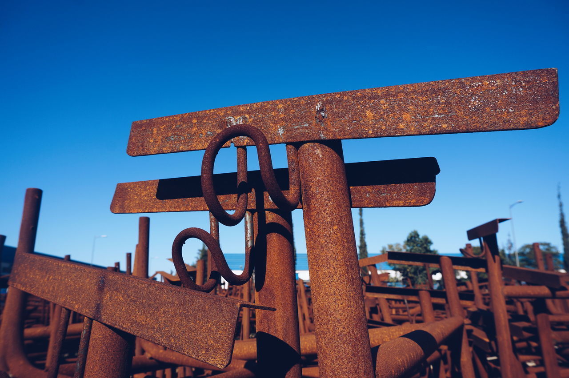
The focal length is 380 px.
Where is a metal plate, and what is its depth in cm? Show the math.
Pixel: (369, 113)
Edges: (130, 136), (557, 95)
Span in the image = √((557 - 130)² + (136 - 95)²) = 429 px
Physical span ≈ 60.9 cm
Distance = focal length · physical span / span in the image = 380 · 60.9 / 429 = 53.9 cm
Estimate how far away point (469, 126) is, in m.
0.50
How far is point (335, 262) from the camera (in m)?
0.50
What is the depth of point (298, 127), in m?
0.57
